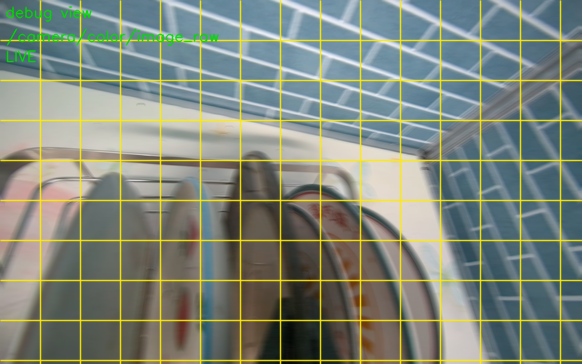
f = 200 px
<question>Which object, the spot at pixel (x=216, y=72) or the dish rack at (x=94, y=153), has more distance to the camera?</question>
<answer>the spot at pixel (x=216, y=72)</answer>
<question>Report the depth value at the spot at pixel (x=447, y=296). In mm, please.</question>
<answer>369 millimeters</answer>
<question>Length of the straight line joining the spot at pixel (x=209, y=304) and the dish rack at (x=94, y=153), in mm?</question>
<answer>185 millimeters</answer>
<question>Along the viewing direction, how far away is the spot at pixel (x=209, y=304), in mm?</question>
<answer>75 millimeters</answer>
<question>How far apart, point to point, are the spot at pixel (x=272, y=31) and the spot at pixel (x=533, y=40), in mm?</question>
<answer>397 millimeters</answer>
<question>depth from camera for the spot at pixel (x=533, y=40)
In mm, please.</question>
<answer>314 millimeters</answer>
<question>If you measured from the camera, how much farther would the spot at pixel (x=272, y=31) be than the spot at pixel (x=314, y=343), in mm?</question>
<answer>218 millimeters</answer>
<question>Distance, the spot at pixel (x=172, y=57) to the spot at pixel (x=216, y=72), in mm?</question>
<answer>63 millimeters</answer>
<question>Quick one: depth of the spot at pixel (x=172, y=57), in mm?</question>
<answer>307 millimeters</answer>
